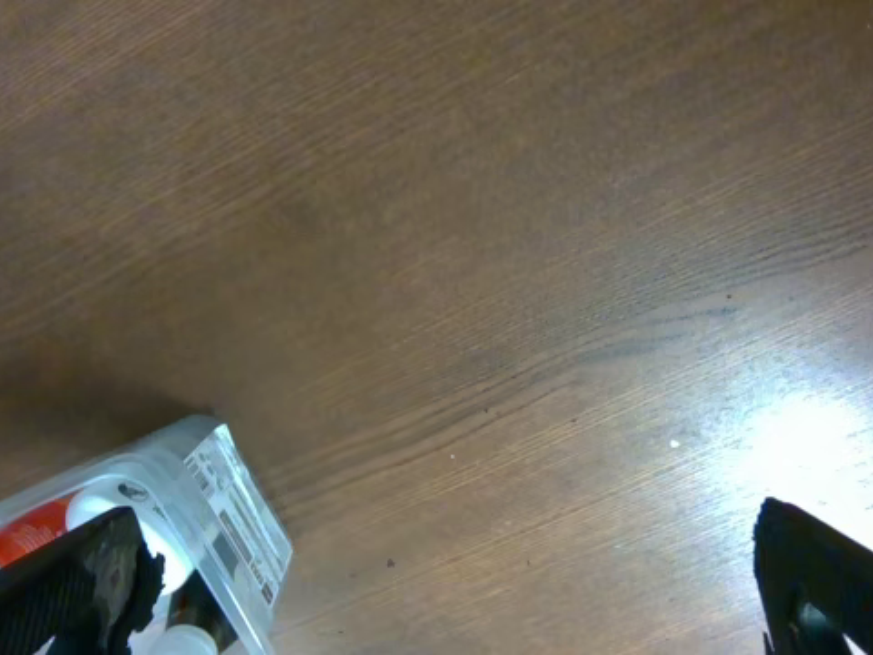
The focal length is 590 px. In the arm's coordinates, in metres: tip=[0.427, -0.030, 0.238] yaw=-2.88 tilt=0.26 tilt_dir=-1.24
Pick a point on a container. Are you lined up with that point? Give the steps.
Container: pixel (224, 535)
Where the gripper would land: (438, 312)
Error right in the image ≈ -0.105 m
Error up in the image ≈ -0.102 m
Image right, in the arm's axes = (cos(yaw), sin(yaw)) = (cos(-2.88), sin(-2.88)) = (-0.966, -0.259)
Image up, in the arm's axes = (-sin(yaw), cos(yaw)) = (0.259, -0.966)
Move = error right × image right + error up × image up = -0.105 × (-0.966, -0.259) + (-0.102) × (0.259, -0.966) = (0.075, 0.126) m
New position = tip + move = (0.427, -0.030) + (0.075, 0.126) = (0.502, 0.096) m
Length of the move = √(0.075² + 0.126²) = 0.147 m
Lined up (within 0.02 m)? 0.147 ≥ 0.02, so no
